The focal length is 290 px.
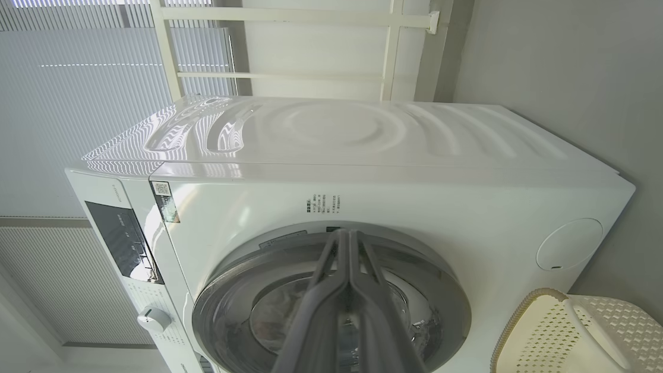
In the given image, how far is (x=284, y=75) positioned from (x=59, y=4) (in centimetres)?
86.4

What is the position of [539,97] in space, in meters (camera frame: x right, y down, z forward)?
(0.452, -0.194, 0.608)

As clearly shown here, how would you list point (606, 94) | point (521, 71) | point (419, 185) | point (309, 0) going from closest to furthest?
1. point (419, 185)
2. point (606, 94)
3. point (521, 71)
4. point (309, 0)

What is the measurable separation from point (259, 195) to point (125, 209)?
0.600ft

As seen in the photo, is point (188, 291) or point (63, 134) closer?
point (188, 291)

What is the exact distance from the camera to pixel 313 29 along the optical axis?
3.456ft

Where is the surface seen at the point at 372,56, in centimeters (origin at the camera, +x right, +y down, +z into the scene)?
(15.9, -50.4, 112.3)

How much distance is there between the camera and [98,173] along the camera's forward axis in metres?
0.361

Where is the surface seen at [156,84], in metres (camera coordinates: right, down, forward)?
(-0.711, -0.414, 1.183)

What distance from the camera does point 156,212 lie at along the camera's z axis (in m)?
0.382

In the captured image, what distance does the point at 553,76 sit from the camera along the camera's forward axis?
0.570 m

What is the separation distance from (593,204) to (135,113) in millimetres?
1516

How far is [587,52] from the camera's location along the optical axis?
48.8 centimetres

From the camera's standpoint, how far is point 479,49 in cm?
86.0

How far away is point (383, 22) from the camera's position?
1.023 metres

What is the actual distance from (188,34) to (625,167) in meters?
1.279

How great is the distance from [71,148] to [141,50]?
0.597 meters

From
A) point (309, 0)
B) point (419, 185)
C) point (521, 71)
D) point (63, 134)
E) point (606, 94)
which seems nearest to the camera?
point (419, 185)

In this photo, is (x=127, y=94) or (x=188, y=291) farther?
(x=127, y=94)

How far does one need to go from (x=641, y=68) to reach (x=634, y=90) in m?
0.032

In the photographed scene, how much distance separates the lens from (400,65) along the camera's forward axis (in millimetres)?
1147

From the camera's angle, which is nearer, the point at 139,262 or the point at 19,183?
the point at 139,262

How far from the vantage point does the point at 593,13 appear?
1.545 feet
